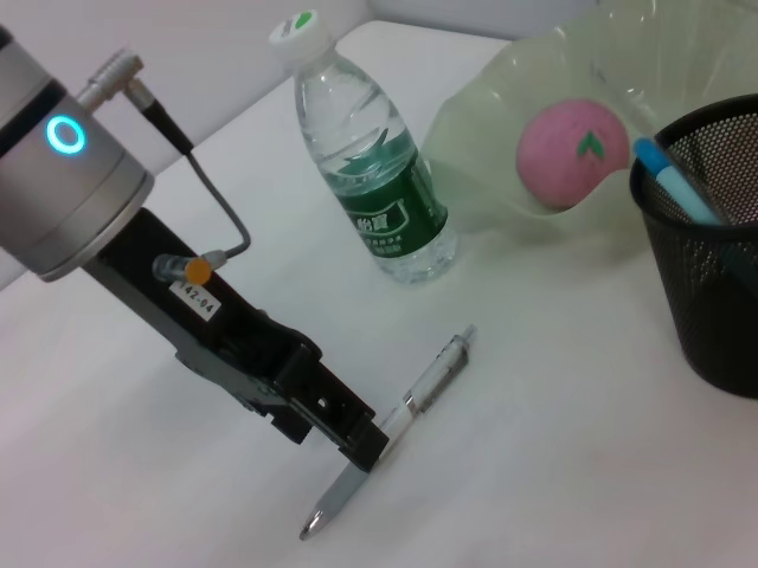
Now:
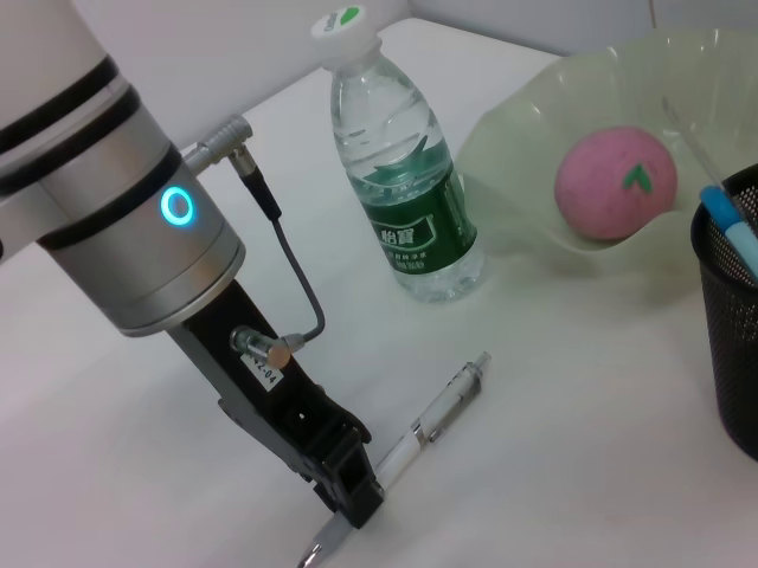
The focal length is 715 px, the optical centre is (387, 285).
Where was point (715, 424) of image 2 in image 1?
[680, 360]
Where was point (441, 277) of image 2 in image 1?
[418, 258]
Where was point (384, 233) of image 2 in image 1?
[360, 222]
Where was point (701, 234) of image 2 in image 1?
[641, 185]
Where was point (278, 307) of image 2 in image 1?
[269, 305]
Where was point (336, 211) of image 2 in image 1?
[315, 210]
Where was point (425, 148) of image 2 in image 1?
[389, 138]
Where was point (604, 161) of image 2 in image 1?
[557, 132]
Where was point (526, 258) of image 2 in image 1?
[497, 232]
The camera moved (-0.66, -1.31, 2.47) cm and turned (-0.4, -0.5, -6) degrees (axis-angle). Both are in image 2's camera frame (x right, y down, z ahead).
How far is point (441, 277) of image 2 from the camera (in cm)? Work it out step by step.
In image 1: (418, 258)
Lens distortion: small
Without the rotation = (418, 258) rotated by (0.4, 0.5, 6) degrees = (427, 257)
Parallax in y = 257 - 277 = -20 px
Pixels from centre = 257 - 285 = -28 px
Depth = (focal length · move down - pixels from centre · move ahead) / parallax = (715 · (-1.31) - (-28) · 2.47) / (-20) = (-936.65 - (-69.16)) / (-20) = -867.49 / (-20) = 43.4 cm
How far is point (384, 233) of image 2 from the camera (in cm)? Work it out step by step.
In image 1: (360, 222)
Lens distortion: small
Without the rotation = (360, 222) rotated by (0.4, 0.5, 6) degrees = (373, 215)
Parallax in y = 215 - 233 = -18 px
Pixels from centre = 215 - 285 = -70 px
Depth = (focal length · move down - pixels from centre · move ahead) / parallax = (715 · (-1.31) - (-70) · 2.47) / (-18) = (-936.65 - (-172.9)) / (-18) = -763.75 / (-18) = 42.4 cm
